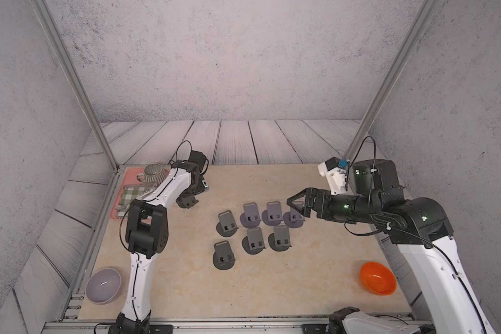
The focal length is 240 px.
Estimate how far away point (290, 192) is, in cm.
112.4
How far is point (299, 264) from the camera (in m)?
0.900
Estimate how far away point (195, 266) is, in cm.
90.0
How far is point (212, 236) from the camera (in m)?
0.986
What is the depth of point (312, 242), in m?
0.956
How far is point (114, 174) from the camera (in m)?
1.267
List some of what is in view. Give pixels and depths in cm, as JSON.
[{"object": "striped ceramic cup", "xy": [152, 173], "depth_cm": 118.0}]
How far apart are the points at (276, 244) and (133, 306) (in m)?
0.522
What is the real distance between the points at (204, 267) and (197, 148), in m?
0.569
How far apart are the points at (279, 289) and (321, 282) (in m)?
0.153
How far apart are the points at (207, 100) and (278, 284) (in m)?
0.764
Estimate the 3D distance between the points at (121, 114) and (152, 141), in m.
0.183
